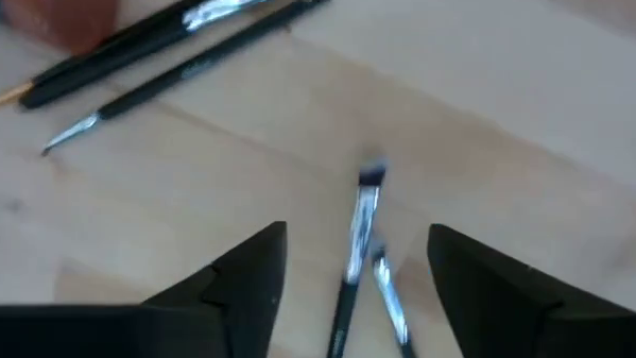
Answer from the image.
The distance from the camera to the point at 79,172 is 15.6 cm.
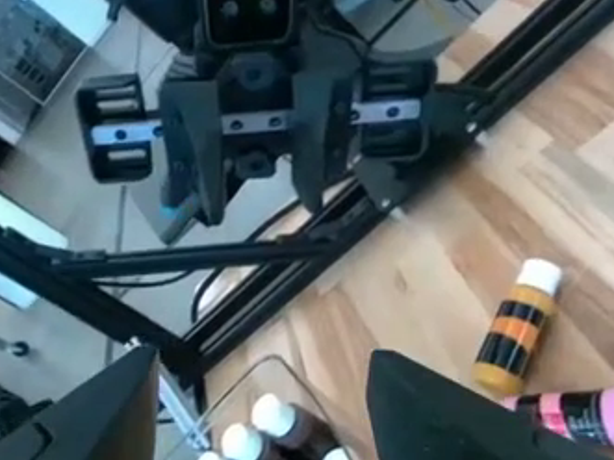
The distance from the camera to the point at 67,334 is 350.5 cm.
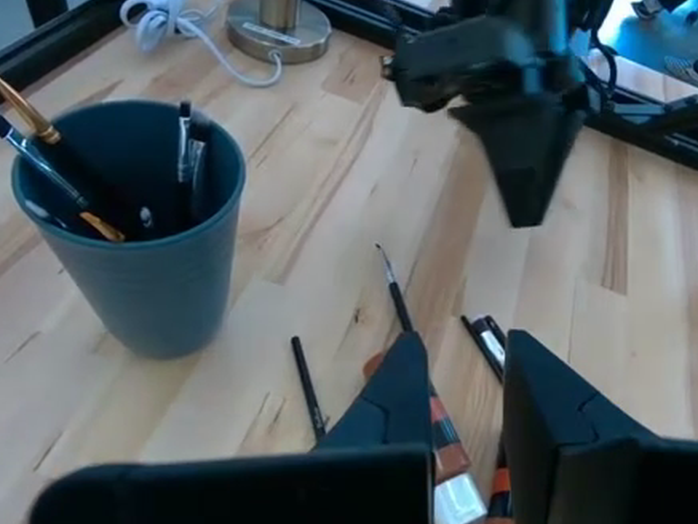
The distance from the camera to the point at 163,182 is 27.1 cm.
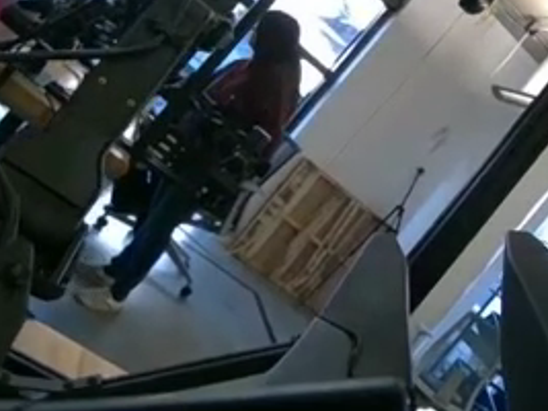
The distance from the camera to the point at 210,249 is 484.8 cm.
